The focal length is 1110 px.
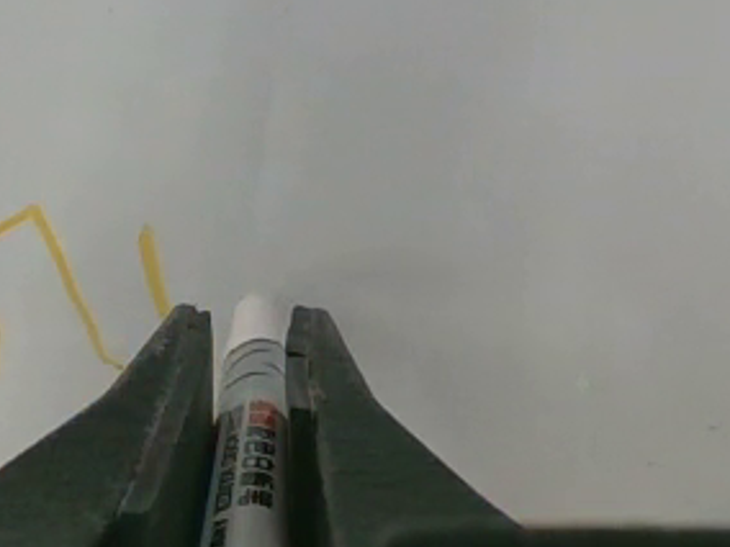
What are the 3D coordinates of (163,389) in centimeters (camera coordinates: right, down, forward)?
(-2.1, 1.2, 11.4)

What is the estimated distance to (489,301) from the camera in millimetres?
210

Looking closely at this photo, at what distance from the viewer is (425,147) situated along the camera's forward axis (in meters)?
0.191

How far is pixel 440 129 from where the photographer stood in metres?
0.189

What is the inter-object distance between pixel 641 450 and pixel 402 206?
7.6cm

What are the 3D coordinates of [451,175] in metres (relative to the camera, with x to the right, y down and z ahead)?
(0.015, -0.017, 0.194)

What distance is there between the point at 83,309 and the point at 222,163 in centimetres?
4.5

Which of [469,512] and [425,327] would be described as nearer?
[469,512]

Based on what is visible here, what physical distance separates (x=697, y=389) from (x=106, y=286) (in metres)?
0.116

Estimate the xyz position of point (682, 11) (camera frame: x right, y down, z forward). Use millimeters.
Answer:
(50, -42, 175)

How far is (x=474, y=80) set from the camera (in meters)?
0.183

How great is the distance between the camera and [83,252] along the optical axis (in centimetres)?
20.7

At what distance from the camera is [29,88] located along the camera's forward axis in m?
0.186

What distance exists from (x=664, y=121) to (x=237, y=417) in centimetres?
10.0

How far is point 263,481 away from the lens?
108mm

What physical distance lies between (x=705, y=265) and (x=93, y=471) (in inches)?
5.54

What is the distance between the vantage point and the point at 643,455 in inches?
9.08

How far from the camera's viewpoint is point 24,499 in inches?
3.35
